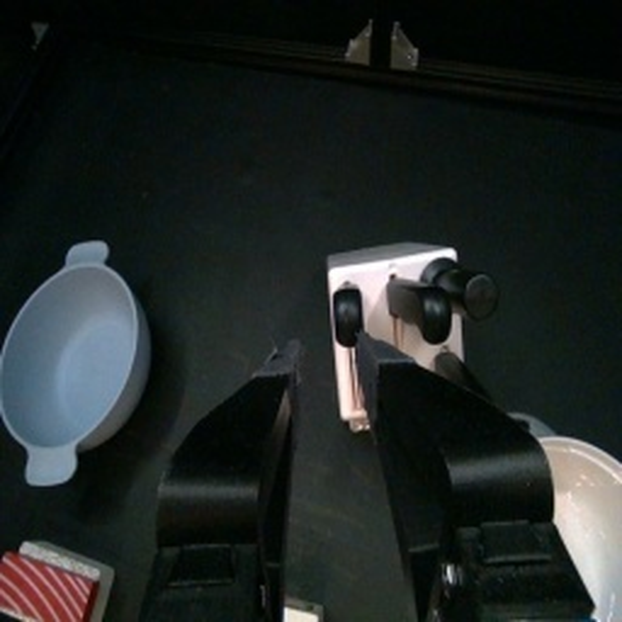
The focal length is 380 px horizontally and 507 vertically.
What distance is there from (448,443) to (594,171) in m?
0.38

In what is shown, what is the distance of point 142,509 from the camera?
323 millimetres

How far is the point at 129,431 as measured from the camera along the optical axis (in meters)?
0.35

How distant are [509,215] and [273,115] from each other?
26.2 centimetres

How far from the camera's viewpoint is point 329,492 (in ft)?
1.00

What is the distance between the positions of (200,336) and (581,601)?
337mm

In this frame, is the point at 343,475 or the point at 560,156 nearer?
the point at 343,475

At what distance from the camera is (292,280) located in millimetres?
366

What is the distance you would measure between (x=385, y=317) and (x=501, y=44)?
0.992ft

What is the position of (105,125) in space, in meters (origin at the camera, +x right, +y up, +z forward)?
(-0.257, 0.176, 0.475)

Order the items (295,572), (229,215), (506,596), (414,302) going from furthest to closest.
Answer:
1. (229,215)
2. (295,572)
3. (414,302)
4. (506,596)

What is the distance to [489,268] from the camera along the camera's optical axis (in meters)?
0.34

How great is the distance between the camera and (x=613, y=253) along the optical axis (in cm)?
32.5

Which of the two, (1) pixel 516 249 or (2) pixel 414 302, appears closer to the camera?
(2) pixel 414 302

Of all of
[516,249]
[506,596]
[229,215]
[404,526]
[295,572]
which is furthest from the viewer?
[229,215]

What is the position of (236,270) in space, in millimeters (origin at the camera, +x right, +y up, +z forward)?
(-73, 31, 380)

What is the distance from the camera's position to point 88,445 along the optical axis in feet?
0.99

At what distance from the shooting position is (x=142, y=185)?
435mm

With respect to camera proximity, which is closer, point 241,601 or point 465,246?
point 241,601

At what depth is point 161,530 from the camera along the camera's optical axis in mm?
70

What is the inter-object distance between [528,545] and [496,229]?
32.2 centimetres

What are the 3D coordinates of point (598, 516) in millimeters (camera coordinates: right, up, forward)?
(194, -103, 254)

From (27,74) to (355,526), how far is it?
58.2 centimetres
